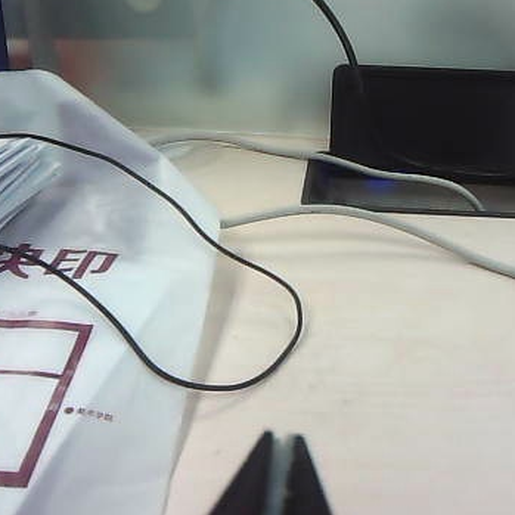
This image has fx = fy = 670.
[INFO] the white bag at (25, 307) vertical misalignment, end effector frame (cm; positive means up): -14.9
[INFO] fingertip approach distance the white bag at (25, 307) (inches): 8.1
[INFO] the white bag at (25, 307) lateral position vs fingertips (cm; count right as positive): -15.9
